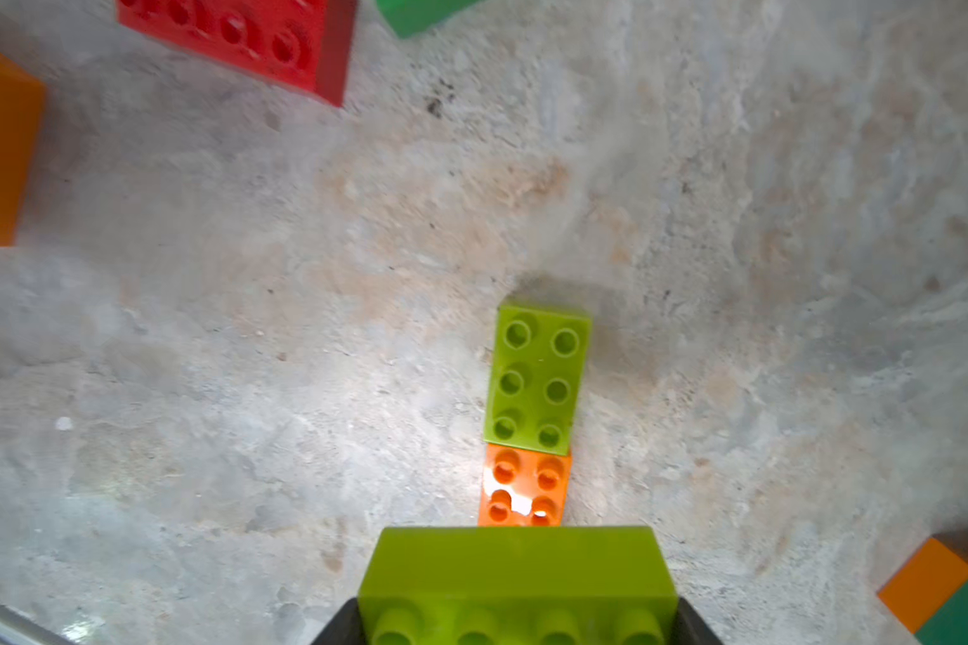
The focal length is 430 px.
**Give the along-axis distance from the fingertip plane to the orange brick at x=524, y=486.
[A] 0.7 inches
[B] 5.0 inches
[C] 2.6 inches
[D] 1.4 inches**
[C]

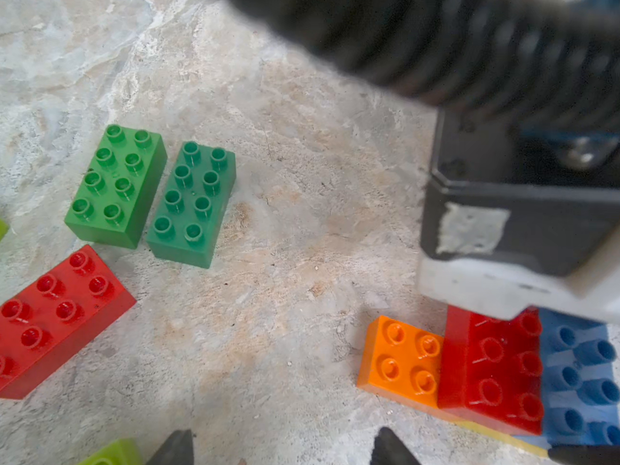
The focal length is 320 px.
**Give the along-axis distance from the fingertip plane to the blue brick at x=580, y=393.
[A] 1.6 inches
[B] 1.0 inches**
[B]

